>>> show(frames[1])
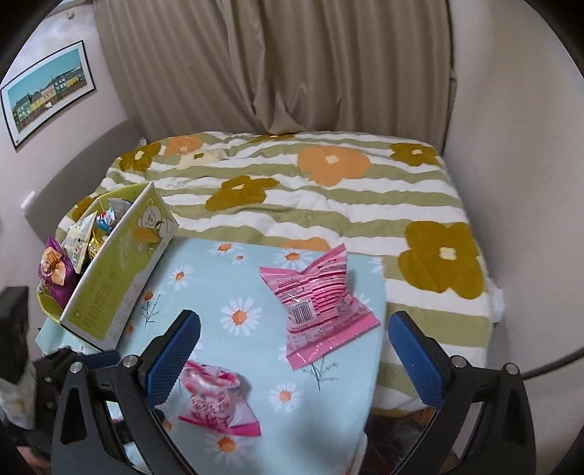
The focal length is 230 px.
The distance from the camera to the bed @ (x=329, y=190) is 74.8 cm.
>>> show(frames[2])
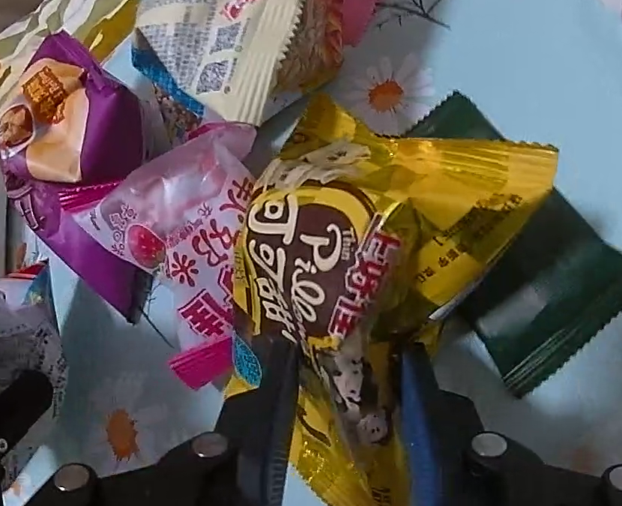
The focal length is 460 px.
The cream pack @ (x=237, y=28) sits 12.4 cm from the camera.
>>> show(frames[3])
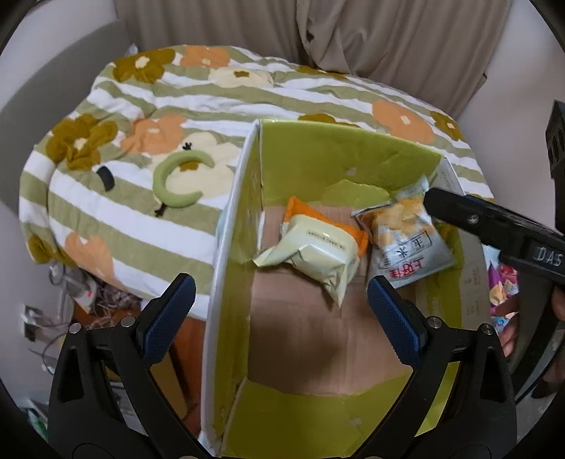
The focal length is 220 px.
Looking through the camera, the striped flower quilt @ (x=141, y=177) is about 56.1 cm away.
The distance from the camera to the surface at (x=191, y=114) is 67.8 cm.
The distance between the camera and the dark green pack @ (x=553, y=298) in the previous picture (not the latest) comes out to 12.3 cm.
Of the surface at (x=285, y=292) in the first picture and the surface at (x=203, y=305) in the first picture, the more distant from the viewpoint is the surface at (x=203, y=305) in the first picture.
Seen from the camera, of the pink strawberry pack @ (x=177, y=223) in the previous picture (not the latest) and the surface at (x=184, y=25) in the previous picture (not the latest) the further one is the pink strawberry pack @ (x=177, y=223) in the previous picture (not the latest).
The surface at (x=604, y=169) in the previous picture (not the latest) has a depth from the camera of 12.2 cm.
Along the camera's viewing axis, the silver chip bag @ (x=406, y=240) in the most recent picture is 23.7 cm out.
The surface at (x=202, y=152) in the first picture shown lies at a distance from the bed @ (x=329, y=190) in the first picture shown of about 76.1 cm.
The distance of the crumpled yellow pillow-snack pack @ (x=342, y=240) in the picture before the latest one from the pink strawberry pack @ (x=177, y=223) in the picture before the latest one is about 8.3 cm.
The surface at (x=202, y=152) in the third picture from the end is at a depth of 106.7 cm.
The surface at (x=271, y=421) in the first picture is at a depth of 20.2 cm.
